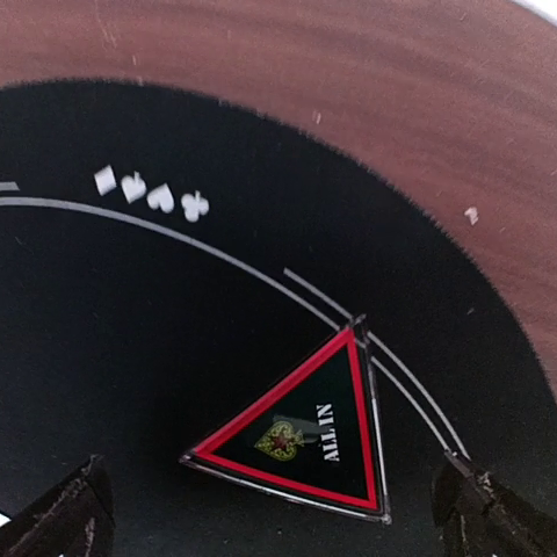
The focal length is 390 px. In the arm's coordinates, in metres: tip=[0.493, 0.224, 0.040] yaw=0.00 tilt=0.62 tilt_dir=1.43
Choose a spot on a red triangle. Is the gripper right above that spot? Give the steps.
Red triangle: at (207, 449)
Where the gripper would land: (270, 466)
Error right in the image ~ -0.019 m
Error up in the image ~ 0.006 m
Image right, in the arm's axes = (cos(yaw), sin(yaw)) = (cos(0.00), sin(0.00)) = (1.000, 0.000)
Image up, in the arm's axes = (-sin(yaw), cos(yaw)) = (0.000, 1.000)
Move = error right * image right + error up * image up = -0.019 * (1.000, 0.000) + 0.006 * (0.000, 1.000) = (-0.019, 0.006) m
Target = tip + move = (0.493, 0.224) + (-0.019, 0.006) = (0.474, 0.230) m
Length of the move = sqrt((-0.019)**2 + 0.006**2) = 0.01992 m
Lined up (within 0.02 m)? 0.01992 < 0.02, so yes
